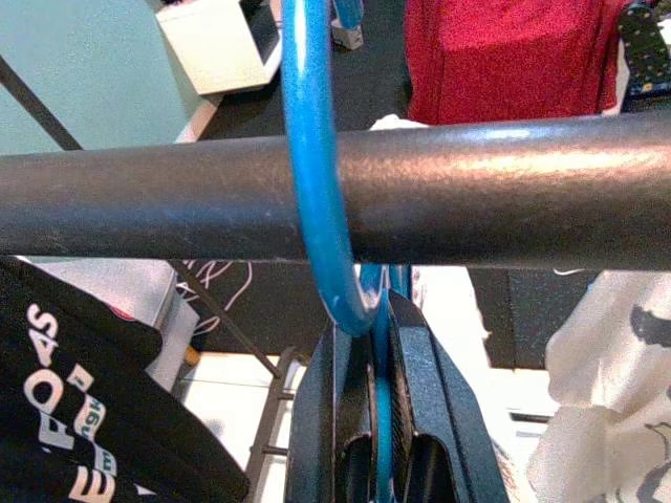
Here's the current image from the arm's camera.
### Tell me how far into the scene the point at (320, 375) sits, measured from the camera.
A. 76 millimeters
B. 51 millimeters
A

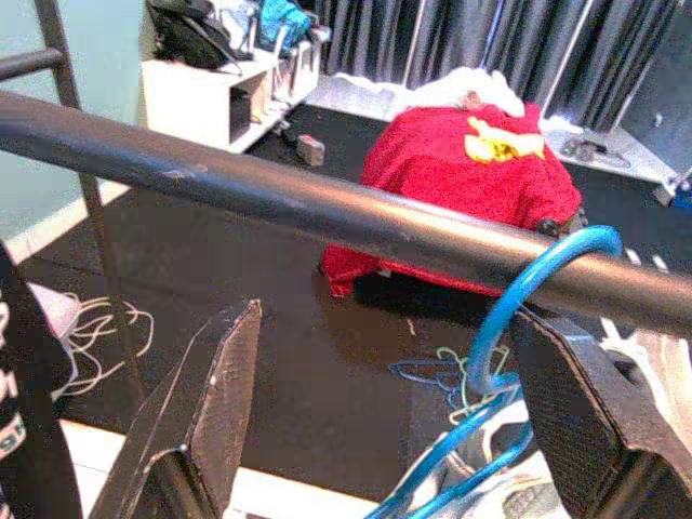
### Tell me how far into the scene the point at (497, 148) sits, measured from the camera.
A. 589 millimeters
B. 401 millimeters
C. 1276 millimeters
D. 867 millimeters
C

